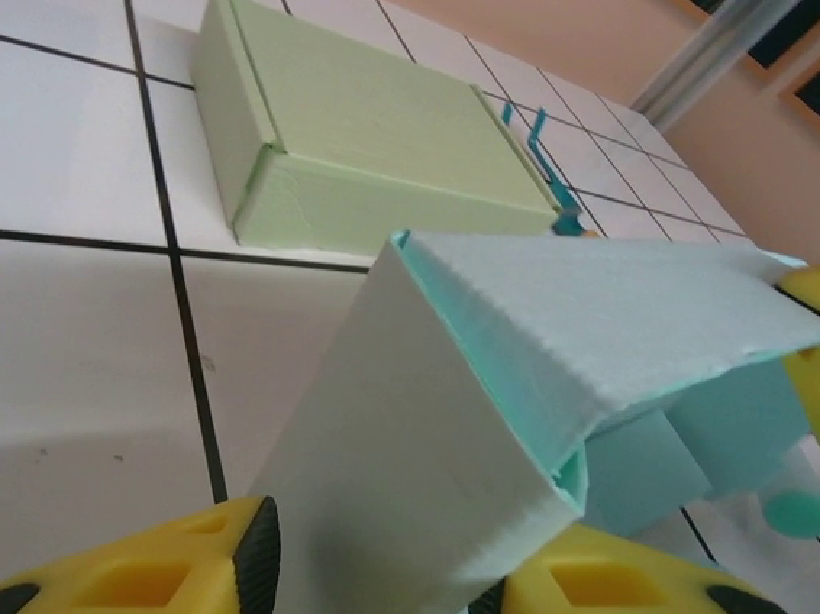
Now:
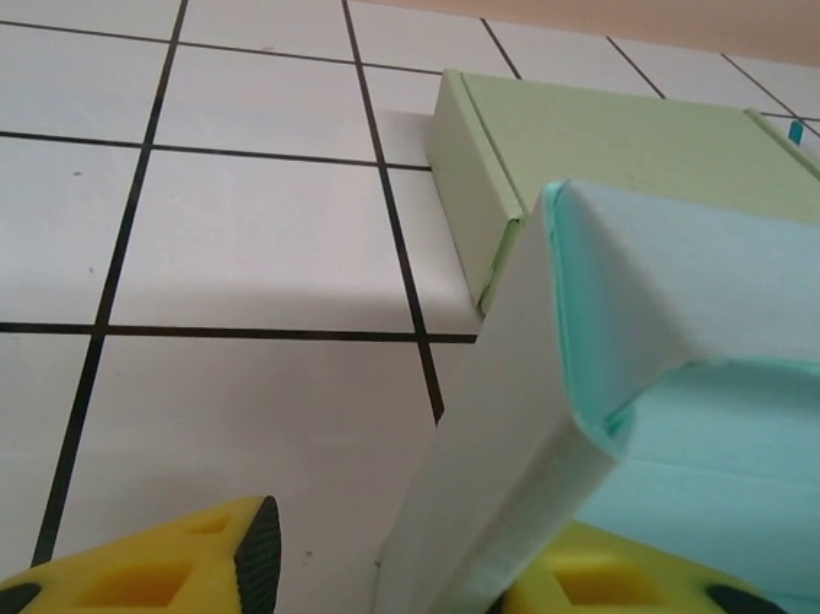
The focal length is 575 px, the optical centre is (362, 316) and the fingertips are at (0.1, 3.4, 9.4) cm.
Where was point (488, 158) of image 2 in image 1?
[250, 85]
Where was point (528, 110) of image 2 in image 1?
[293, 47]
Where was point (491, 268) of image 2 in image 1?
[245, 190]
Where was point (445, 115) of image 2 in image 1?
[211, 35]
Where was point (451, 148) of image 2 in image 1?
[215, 70]
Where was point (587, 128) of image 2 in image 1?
[343, 73]
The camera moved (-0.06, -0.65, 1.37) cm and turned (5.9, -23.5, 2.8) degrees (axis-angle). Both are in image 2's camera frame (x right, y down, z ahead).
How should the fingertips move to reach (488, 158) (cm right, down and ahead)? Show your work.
In image 1: (250, 85)
Lens distortion: small
Corrected for the turn = (250, 85) rotated by (-5.9, 23.5, -2.8) degrees = (480, 151)
Shift in x = 480 - 488 = -8 px, too small to triangulate
Estimated depth ~ 19.6 cm
Right of the camera = (x - centre x) * depth / focal length = (488 - 362) * 19.6 / 575 = 4.3 cm
Down from the camera = (y - centre y) * depth / focal length = (158 - 316) * 19.6 / 575 = -5.4 cm
From the fingertips = (right, down, depth) - fingertips = (4.3, -5.4, 19.6) - (0.1, 3.4, 9.4) = (4.2, -8.8, 10.2) cm
Is that point where the fingertips would close? no
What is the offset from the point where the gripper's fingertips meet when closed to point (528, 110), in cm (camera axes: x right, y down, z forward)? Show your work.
In image 1: (293, 47)
Lens distortion: small, but the shift is too small to rely on once the turn is undone
Estimated depth ~ 22.4 cm
Right of the camera = (x - centre x) * depth / focal length = (528 - 362) * 22.4 / 575 = 6.5 cm
Down from the camera = (y - centre y) * depth / focal length = (110 - 316) * 22.4 / 575 = -8.0 cm
From the fingertips = (right, down, depth) - fingertips = (6.5, -8.0, 22.4) - (0.1, 3.4, 9.4) = (6.4, -11.4, 13.0) cm
Is that point where the fingertips would close? no
